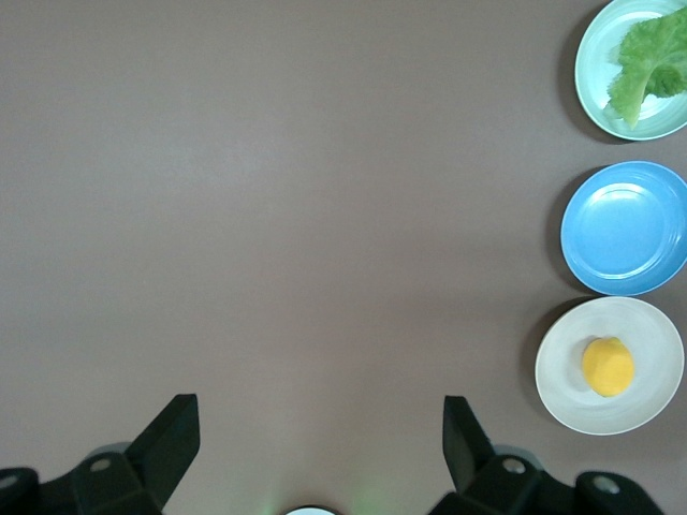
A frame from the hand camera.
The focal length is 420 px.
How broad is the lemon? 0.072m wide.
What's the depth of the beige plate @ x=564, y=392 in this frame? Somewhere near 0.651m.
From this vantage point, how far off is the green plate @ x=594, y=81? 0.579m from the camera.
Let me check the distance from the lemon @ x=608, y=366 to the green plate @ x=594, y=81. It's about 0.407m.
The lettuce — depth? I'd estimate 0.566m.
